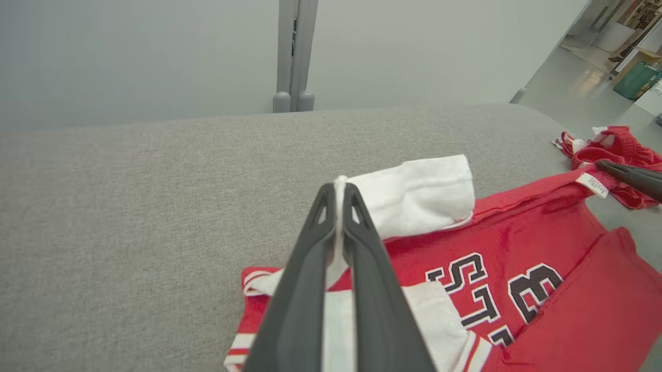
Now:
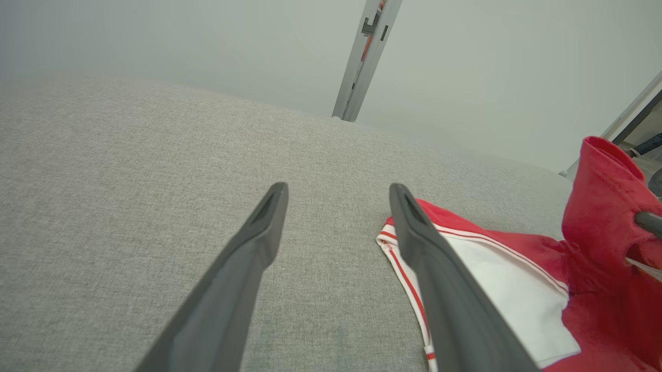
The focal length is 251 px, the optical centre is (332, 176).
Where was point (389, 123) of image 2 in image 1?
[343, 84]
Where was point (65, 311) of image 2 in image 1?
out of view
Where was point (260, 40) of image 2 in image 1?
[155, 21]
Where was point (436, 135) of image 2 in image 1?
[396, 84]
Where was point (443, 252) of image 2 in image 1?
on the gripper
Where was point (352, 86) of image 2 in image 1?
[292, 52]
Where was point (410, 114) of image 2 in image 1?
[365, 68]
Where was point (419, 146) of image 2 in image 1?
[391, 130]
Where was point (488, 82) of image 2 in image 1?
[442, 13]
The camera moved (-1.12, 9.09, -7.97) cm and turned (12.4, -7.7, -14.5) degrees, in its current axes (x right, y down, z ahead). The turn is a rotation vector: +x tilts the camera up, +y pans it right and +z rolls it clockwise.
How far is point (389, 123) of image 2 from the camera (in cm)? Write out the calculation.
In image 1: (343, 84)
Lens distortion: small
Corrected for the turn = (343, 84) rotated by (-12.4, 7.7, 14.5) degrees = (391, 150)
Disparity in y = 150 - 123 = 27 px
Pixels from centre = 150 - 176 = -26 px
Depth = (focal length × move down - pixels from centre × move ahead) / disparity = (251 × 9.09 - (-26) × (-7.97)) / 27 = (2281.59 - 207.22) / 27 = 2074.37 / 27 = 76.8 cm
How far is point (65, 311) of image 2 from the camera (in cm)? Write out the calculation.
In image 1: out of view, so can't triangulate
Depth ≈ 13.0 cm
